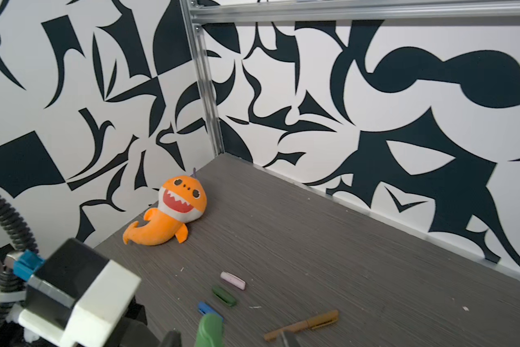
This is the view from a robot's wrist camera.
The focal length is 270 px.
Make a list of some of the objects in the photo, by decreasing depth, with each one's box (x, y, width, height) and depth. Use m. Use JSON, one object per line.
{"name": "orange shark plush toy", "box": [123, 176, 84, 69], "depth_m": 0.674}
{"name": "green pen cap", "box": [212, 286, 25, 21], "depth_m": 0.554}
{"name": "brown marker", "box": [264, 310, 75, 32], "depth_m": 0.481}
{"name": "blue pen cap", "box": [13, 251, 32, 30], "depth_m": 0.145}

